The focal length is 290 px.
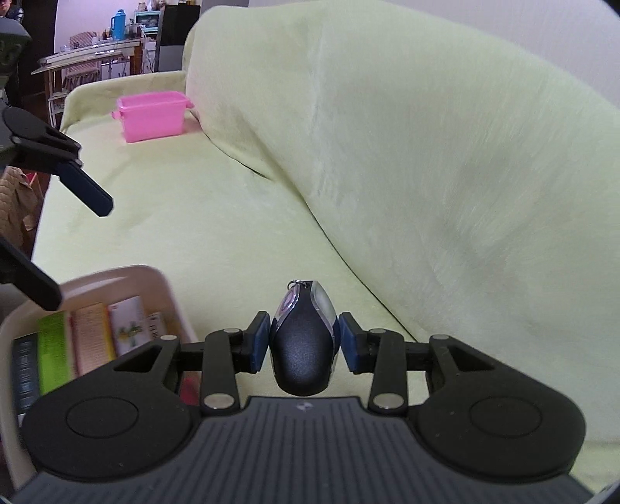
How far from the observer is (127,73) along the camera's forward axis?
2.045 metres

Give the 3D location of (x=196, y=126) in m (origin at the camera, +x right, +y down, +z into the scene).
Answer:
(-0.382, -0.429, 0.935)

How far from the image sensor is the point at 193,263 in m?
0.470

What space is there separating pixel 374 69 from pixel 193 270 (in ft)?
1.428

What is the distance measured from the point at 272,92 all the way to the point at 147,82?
813 mm

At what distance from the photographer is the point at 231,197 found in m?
0.634

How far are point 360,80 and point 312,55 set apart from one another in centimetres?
17.4

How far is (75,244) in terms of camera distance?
430 mm

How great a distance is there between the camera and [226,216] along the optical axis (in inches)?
22.93

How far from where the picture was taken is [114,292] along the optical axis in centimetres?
26.3

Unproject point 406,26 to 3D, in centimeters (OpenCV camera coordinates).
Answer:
(16.0, -33.8, 33.2)

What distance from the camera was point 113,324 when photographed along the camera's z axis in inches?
9.61

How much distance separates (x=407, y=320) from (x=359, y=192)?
0.221 meters

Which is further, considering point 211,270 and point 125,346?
point 211,270

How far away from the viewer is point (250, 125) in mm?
699

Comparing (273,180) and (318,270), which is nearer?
(318,270)

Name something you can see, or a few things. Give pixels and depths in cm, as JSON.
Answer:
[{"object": "pink bin", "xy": [153, 120], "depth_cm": 76.5}]

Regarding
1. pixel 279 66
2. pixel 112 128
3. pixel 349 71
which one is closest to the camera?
pixel 349 71
